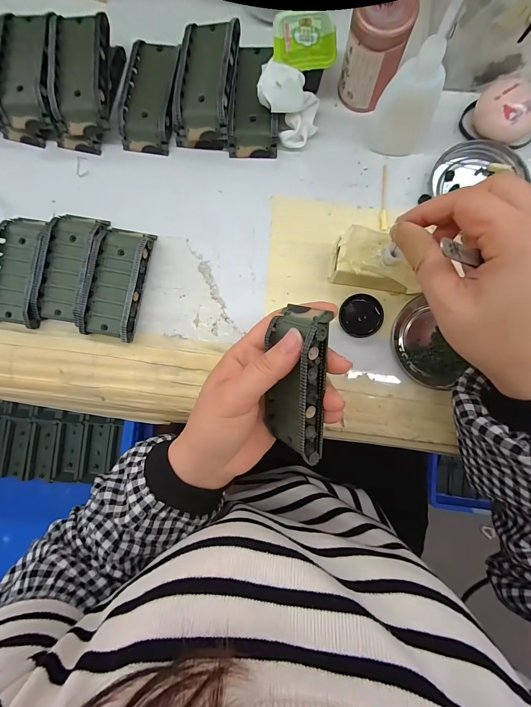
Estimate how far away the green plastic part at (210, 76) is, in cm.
26.7
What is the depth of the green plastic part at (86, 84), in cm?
27.3
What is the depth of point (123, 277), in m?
0.259
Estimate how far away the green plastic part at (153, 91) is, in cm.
27.9
